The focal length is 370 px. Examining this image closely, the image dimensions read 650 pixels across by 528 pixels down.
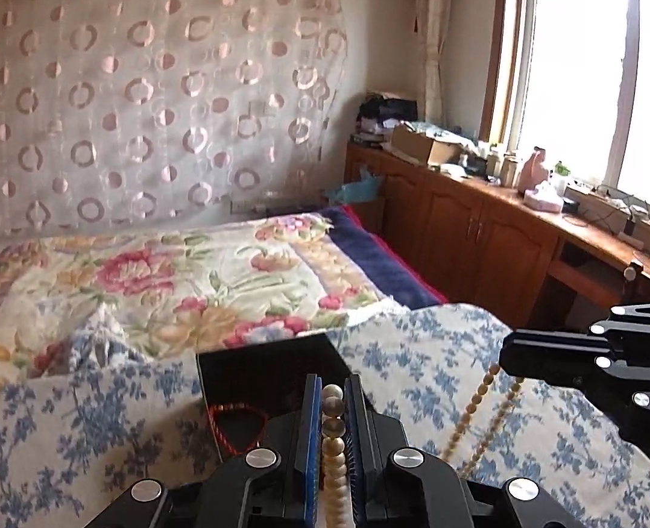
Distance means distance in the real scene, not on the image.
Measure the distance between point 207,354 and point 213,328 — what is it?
22.65 inches

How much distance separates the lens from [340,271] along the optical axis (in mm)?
1217

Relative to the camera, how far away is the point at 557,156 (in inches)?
56.26

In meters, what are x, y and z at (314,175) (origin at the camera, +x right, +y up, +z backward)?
(-0.067, 0.557, -2.298)

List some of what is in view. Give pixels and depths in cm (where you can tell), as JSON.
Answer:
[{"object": "blue-flowered bedspread", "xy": [93, 427], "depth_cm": 27.7}, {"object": "curtain", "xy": [141, 95], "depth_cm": 164.7}, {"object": "window", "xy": [635, 83]}, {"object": "beige bead necklace", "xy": [479, 427]}, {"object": "pearl necklace", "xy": [337, 487]}]

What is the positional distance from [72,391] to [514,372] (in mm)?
397

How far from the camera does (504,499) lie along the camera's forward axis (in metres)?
0.058

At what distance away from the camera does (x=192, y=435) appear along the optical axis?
294 millimetres

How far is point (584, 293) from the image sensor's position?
3.559 feet

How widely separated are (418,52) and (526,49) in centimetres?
69.9

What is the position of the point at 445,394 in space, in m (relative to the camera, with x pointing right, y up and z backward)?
(0.131, -0.140, -0.368)

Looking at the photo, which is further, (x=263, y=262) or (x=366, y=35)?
(x=366, y=35)

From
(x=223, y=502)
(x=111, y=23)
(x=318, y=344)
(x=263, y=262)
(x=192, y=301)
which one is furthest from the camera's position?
(x=111, y=23)

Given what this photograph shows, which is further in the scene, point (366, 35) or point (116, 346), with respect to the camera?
point (366, 35)

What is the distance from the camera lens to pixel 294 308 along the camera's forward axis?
3.219 feet

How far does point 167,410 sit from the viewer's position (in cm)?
31.4

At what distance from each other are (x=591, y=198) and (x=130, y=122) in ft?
7.480

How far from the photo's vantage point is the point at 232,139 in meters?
1.995
